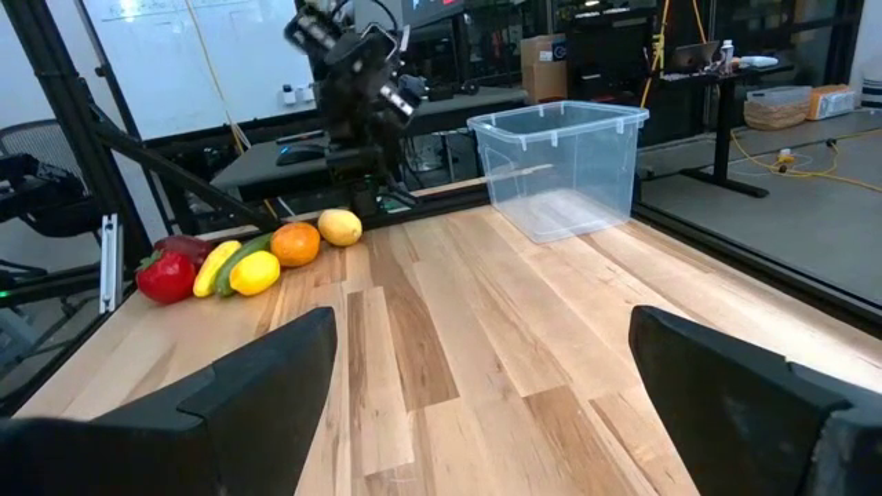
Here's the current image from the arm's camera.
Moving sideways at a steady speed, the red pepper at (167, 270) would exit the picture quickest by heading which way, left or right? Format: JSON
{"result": "left"}
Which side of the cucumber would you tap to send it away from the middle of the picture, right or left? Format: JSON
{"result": "right"}
